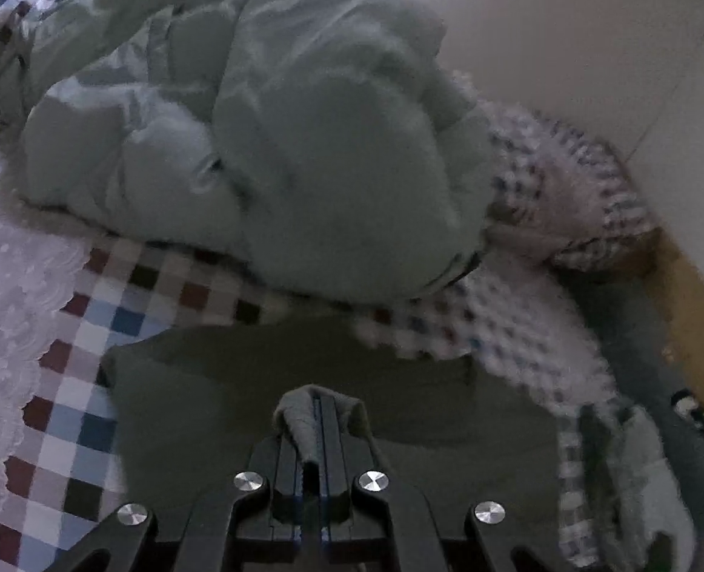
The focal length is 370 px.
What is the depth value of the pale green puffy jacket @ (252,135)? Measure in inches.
Approx. 10.8 in.
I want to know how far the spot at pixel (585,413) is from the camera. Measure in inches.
Approx. 19.5 in.
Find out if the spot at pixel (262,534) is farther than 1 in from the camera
Yes.
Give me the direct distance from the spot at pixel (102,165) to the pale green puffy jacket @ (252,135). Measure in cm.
Approx. 13.8 cm.
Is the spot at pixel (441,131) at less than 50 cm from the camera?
Yes.
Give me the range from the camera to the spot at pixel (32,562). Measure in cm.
Approx. 10.4 cm.
